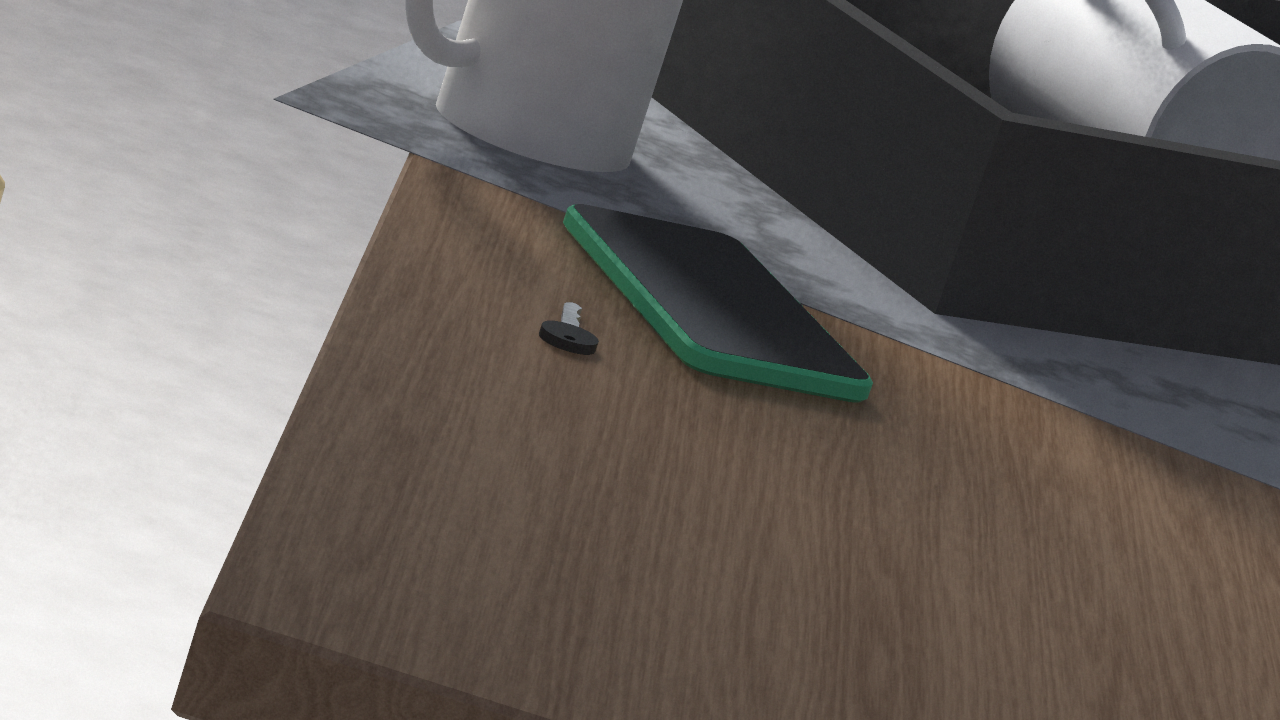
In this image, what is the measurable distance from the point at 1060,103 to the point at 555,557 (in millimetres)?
637

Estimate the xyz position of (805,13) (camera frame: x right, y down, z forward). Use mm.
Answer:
(63, -131, 1705)

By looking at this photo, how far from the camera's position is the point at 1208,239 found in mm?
1658

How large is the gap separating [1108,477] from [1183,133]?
43.2 cm

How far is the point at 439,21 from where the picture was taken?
221.99 inches

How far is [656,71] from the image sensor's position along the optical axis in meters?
1.659

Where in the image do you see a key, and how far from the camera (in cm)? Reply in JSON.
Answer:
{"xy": [569, 332], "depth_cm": 143.9}

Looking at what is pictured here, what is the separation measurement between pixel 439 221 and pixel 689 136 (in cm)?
24.2

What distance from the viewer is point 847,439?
1436 millimetres

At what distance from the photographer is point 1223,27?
5.909ft

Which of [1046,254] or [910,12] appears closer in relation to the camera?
[1046,254]

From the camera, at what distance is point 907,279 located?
163.0cm

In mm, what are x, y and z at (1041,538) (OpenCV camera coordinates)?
(125, 56, 1401)

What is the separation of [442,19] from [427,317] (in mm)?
4259

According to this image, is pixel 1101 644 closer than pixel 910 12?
Yes

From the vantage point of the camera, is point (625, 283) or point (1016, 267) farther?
point (1016, 267)

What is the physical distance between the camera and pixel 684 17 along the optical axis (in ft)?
5.829

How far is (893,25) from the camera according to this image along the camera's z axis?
1.912 metres
